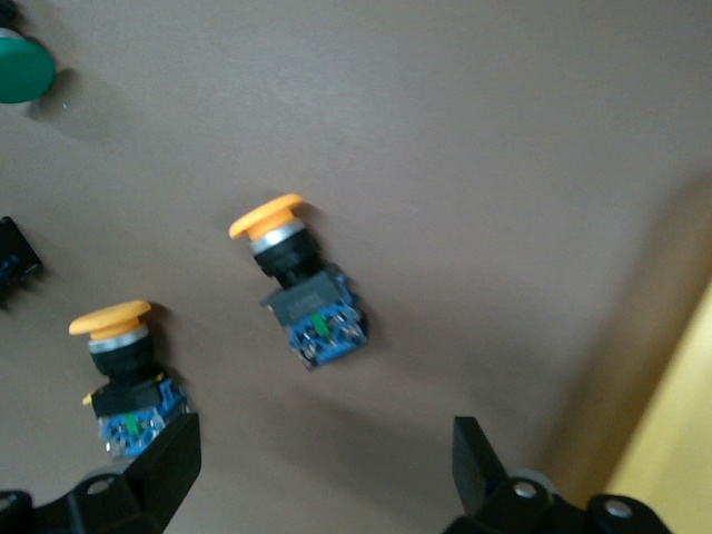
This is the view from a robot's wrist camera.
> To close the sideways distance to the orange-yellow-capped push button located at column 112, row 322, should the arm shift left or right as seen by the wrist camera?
left
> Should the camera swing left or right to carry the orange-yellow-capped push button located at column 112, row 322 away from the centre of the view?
right
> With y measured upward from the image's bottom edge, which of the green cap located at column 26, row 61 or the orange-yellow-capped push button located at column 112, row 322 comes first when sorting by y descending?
the green cap
